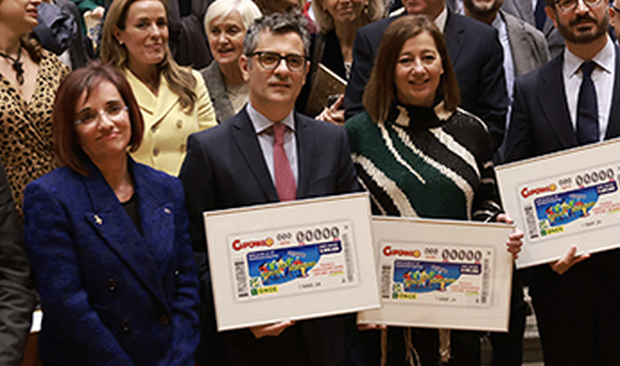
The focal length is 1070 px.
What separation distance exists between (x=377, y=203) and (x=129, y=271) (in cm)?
78

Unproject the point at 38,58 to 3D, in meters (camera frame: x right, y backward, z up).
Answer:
(-0.89, -3.57, 0.41)

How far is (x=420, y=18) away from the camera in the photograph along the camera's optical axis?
312cm

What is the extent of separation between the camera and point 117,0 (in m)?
3.63

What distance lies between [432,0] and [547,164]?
1047 millimetres

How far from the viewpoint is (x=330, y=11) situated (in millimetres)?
4218

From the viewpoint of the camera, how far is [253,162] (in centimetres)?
300

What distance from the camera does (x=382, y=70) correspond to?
124 inches

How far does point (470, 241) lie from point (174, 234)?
2.69 feet

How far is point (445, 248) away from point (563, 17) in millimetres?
872

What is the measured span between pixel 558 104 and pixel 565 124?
7 cm

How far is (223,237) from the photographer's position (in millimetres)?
2815

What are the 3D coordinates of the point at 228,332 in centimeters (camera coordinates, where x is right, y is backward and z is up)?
(-22, -296, -41)

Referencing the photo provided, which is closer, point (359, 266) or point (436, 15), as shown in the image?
point (359, 266)

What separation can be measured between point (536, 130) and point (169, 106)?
1.22 meters

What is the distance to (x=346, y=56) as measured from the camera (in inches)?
168

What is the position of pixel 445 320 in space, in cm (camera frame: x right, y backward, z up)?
(38, -301, -39)

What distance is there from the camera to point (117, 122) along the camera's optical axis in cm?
277

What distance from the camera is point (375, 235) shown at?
9.74 feet

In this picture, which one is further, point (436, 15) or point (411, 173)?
point (436, 15)
